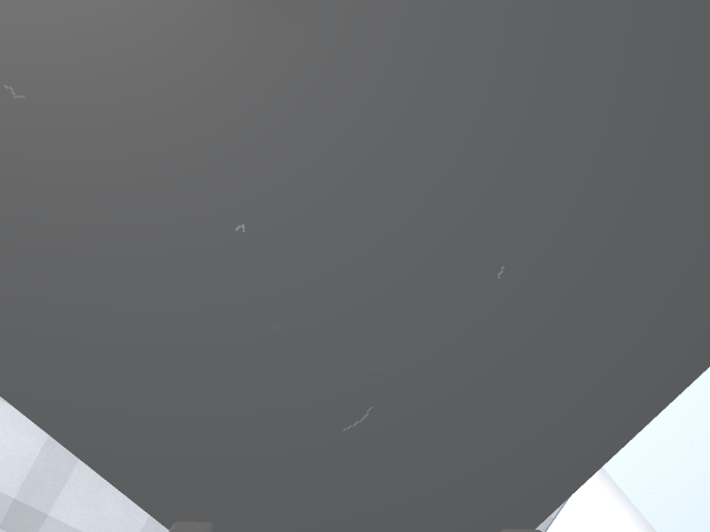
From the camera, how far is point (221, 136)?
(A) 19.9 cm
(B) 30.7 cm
A
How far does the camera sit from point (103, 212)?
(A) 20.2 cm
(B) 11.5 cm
A
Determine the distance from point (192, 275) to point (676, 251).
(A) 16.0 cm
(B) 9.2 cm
A
